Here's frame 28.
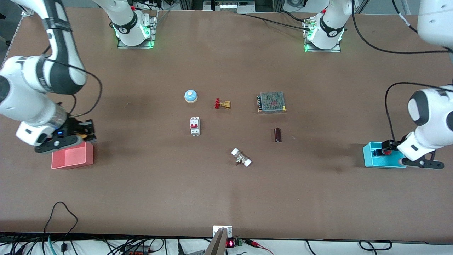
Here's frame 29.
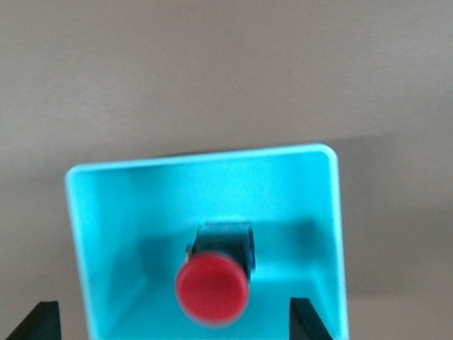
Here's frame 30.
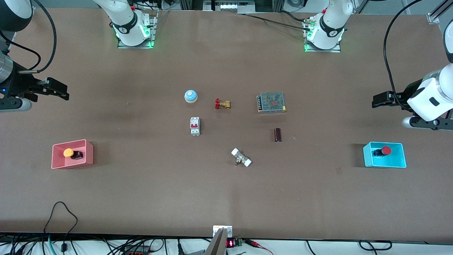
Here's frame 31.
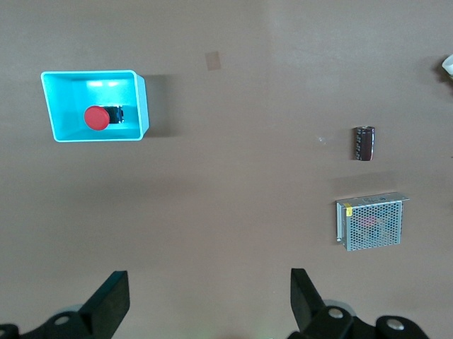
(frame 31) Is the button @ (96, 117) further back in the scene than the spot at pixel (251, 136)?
No.
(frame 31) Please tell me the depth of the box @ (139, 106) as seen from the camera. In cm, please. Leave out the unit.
43.1
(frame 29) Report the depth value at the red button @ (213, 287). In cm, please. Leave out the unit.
19.5
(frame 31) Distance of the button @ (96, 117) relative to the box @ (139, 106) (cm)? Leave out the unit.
6.8
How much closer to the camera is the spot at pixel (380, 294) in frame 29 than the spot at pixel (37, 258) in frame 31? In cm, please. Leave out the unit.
31.2
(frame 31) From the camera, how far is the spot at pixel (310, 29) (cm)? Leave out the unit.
46.3
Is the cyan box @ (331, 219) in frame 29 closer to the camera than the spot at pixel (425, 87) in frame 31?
Yes.
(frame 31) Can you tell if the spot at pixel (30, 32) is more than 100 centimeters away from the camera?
No.
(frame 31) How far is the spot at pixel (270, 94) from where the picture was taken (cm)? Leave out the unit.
49.3
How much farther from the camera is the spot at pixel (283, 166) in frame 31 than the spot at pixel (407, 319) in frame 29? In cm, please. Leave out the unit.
26.6
